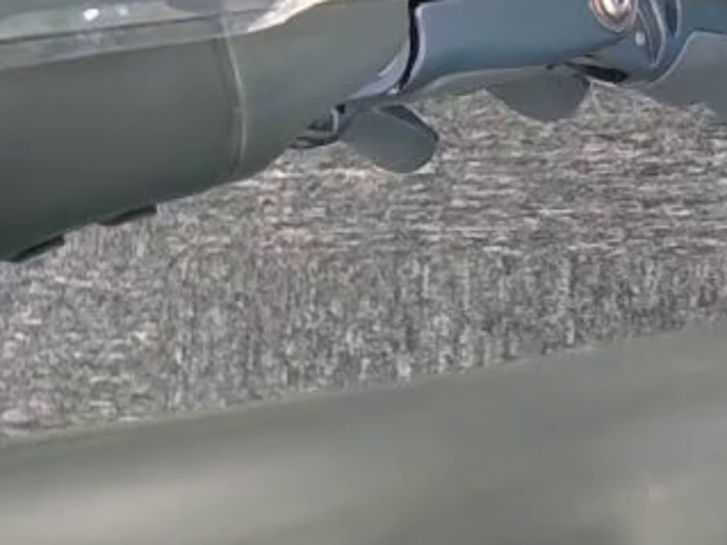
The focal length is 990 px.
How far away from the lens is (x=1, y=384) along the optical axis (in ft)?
2.556

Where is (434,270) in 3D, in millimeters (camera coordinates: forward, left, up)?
(640, -47, 1)

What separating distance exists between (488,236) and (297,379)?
0.530 ft

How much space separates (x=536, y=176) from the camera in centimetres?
61.6

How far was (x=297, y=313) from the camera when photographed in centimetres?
67.9

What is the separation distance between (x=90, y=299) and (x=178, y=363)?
88mm

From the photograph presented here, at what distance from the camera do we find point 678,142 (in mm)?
579

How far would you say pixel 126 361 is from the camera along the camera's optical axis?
0.733 m

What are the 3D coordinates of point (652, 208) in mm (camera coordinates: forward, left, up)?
(581, -176, 39)

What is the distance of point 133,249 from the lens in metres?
0.742

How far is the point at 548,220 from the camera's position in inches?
24.01

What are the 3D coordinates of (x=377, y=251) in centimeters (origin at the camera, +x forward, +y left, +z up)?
(65.9, -1.2, 1.3)

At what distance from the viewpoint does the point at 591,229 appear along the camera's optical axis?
597 mm

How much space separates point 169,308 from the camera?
723mm
